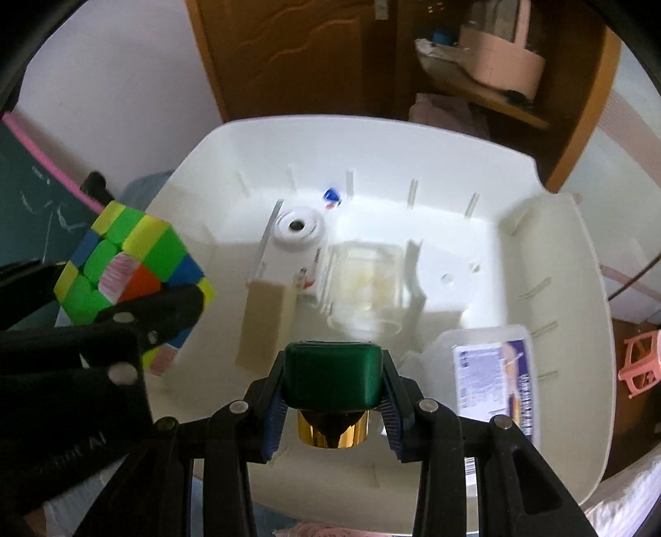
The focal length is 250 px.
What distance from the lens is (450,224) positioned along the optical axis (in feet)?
0.72

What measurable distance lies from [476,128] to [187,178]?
2.831 ft

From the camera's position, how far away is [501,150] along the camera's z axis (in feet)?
0.48

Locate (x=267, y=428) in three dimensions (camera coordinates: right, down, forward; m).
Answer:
(-0.020, 0.041, 0.067)

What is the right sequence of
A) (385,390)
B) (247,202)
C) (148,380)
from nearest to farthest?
(385,390) → (148,380) → (247,202)

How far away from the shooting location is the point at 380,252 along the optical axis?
210 mm

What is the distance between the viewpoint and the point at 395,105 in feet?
2.77

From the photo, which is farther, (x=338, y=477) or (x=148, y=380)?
(x=148, y=380)

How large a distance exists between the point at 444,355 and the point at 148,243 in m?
0.13

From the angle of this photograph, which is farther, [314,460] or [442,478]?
[314,460]

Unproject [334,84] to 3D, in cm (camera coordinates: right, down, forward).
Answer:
(0.3, -86.2, 80.1)

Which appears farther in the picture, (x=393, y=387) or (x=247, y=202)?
(x=247, y=202)

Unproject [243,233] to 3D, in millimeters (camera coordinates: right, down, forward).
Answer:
(-86, -56, 229)

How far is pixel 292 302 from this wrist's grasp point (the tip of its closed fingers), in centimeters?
5.0

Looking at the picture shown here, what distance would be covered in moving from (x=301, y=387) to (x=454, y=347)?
73 mm

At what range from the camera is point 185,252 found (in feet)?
0.29

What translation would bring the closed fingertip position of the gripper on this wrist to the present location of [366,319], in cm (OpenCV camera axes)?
(2.2, -1.7, 5.7)

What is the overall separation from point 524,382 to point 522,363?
0.01 m

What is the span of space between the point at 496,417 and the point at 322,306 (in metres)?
0.14

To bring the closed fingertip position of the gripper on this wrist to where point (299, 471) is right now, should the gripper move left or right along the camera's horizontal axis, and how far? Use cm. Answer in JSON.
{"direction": "left", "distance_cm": 2.4}

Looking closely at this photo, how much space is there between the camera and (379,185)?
218 mm

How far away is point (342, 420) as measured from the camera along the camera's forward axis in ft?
0.29

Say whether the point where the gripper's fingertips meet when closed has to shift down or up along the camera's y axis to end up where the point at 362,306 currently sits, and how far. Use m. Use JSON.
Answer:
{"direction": "up", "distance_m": 0.025}

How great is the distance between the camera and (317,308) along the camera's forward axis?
191mm

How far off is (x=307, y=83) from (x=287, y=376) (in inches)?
46.13

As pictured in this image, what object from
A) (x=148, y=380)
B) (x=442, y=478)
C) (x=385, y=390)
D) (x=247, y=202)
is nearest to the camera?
(x=442, y=478)

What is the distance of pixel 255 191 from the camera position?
24.9 centimetres
